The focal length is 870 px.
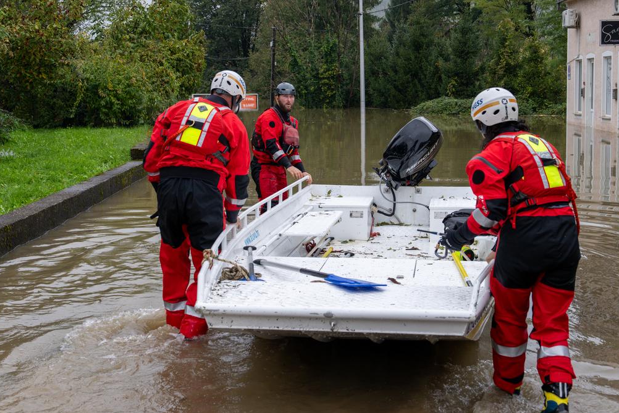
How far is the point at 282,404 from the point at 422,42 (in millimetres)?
48859

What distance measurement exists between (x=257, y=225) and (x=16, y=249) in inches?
173

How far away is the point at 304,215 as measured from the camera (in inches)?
329

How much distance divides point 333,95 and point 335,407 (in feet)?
182

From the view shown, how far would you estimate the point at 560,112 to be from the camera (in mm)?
43501

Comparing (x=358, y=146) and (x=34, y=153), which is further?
(x=358, y=146)

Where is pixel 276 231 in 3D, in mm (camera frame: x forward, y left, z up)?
(7456, 280, -210)

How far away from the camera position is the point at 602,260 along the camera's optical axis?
8980mm

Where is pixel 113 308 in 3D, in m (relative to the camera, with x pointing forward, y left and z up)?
(7.50, 1.66, -0.86)

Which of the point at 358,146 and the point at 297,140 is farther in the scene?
the point at 358,146

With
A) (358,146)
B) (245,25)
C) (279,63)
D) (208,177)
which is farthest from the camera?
(245,25)

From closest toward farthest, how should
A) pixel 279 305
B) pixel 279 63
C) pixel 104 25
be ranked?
pixel 279 305
pixel 104 25
pixel 279 63

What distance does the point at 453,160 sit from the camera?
20037mm

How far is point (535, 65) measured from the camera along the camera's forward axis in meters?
45.8

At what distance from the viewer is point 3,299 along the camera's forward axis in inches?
312

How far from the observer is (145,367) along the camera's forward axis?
590 centimetres

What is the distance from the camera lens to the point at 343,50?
6093cm

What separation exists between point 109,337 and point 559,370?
3.40 m

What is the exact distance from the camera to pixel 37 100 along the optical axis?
28.1 metres

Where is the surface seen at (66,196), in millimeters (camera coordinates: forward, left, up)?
(12653, 3471, 144)

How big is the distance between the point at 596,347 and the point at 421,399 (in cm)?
167

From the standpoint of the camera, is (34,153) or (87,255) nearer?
(87,255)

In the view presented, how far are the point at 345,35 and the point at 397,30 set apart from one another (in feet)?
17.2
